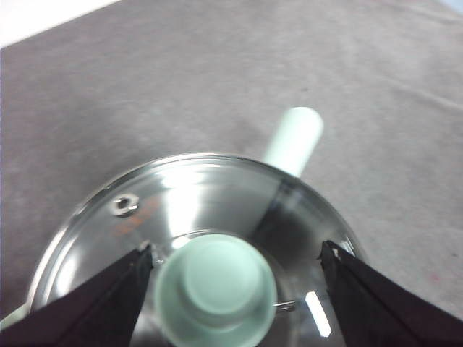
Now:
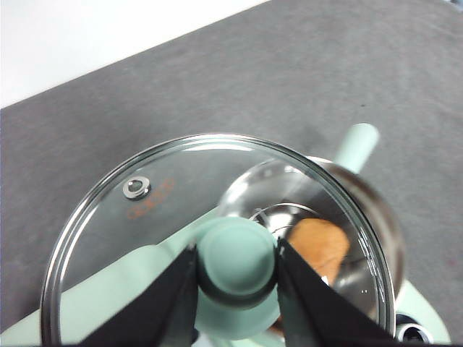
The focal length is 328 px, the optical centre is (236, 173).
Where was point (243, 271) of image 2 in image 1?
moved
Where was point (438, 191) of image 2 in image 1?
[406, 186]
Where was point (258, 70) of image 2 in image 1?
[171, 56]
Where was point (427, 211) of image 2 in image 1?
[397, 213]
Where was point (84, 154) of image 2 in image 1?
out of view
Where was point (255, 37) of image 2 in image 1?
[166, 16]
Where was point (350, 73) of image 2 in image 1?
[286, 52]
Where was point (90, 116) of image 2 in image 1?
out of view
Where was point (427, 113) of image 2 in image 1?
[381, 93]
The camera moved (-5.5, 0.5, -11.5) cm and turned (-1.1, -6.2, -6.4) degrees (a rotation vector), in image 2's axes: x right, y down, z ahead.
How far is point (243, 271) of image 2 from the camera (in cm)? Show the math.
In image 1: it moved, so can't triangulate
Depth ≈ 10.6 cm
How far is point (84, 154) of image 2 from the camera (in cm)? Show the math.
In image 1: out of view, so can't triangulate
Depth ≈ 43.9 cm
